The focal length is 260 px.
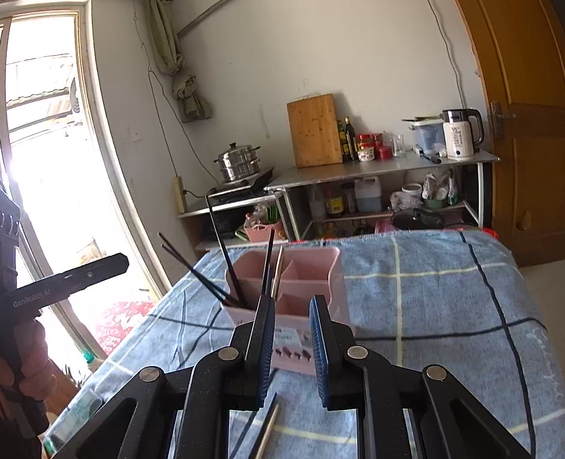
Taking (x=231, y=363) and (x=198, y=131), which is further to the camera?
(x=198, y=131)

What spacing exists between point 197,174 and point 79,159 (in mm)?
2017

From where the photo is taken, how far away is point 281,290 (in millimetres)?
324

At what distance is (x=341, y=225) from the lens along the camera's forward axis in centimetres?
168.5

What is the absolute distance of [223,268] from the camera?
0.66m

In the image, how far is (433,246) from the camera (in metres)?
0.48

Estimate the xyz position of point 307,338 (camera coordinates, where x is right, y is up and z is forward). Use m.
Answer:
(0.028, -0.124, 0.276)

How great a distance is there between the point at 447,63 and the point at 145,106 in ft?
6.18

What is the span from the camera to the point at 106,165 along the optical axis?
1.20 metres

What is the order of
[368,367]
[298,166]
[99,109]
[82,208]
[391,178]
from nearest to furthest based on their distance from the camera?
1. [368,367]
2. [99,109]
3. [391,178]
4. [298,166]
5. [82,208]

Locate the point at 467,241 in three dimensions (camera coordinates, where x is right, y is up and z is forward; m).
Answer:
(0.387, -0.023, 0.442)

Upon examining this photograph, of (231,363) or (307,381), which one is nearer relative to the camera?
(231,363)

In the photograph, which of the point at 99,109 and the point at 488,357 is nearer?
the point at 488,357

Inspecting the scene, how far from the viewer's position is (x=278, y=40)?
4.513 feet

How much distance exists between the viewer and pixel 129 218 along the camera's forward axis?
1.34 metres

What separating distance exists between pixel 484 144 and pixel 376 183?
691 millimetres

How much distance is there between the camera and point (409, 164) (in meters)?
1.10

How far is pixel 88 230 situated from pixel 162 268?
2851 millimetres

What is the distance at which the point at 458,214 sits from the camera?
4.112 feet

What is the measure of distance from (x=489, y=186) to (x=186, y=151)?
188.6cm

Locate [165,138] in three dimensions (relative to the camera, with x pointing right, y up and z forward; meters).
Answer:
(-0.763, 0.601, 1.497)

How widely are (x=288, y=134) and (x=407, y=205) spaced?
883 mm

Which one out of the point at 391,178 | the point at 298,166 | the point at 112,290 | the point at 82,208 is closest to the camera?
the point at 391,178
